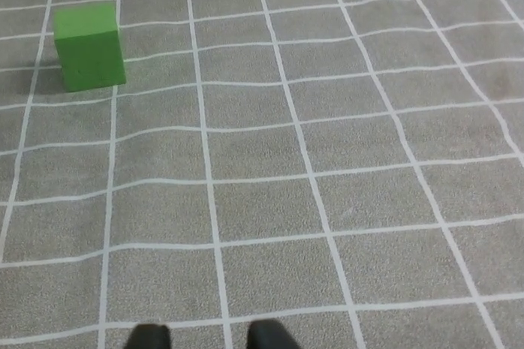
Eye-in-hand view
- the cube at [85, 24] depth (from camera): 38.5cm
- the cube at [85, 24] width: 3.5cm
